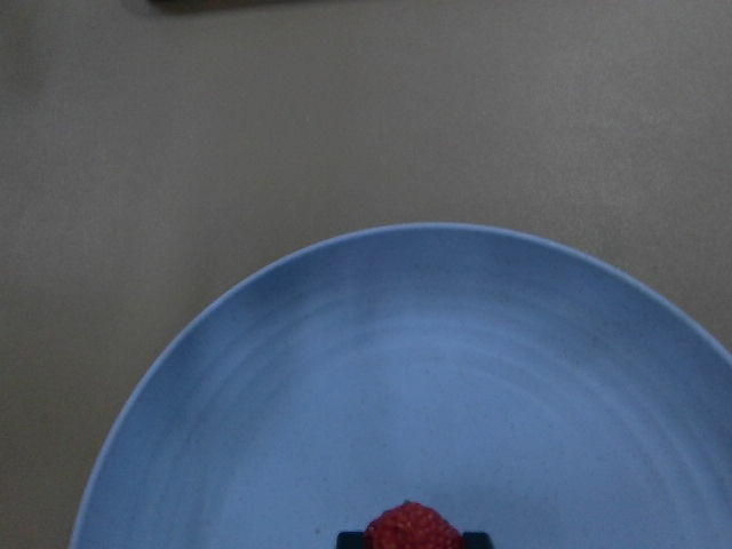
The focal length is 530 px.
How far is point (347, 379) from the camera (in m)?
0.198
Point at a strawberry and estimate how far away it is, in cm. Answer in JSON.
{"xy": [410, 525], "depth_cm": 13.3}
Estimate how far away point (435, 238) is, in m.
0.188
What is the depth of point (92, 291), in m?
0.237
